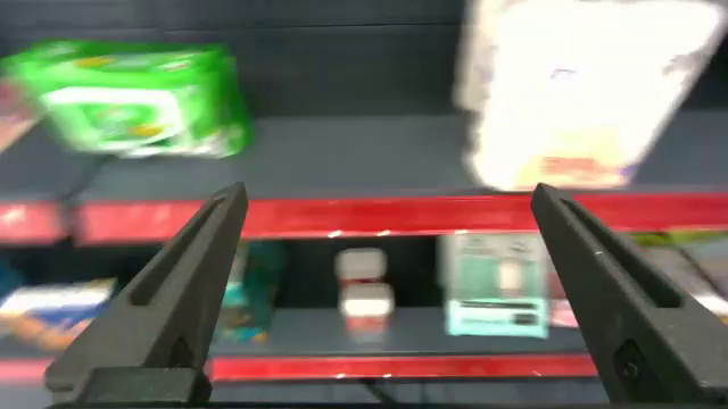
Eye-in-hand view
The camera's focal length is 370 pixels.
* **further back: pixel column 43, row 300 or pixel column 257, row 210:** Pixel column 43, row 300.
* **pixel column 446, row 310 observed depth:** 705 mm.
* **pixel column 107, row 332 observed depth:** 74 mm.
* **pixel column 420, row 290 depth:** 737 mm.
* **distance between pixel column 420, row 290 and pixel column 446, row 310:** 63 mm.
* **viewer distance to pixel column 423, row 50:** 555 mm.
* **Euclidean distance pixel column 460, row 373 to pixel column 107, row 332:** 669 mm.
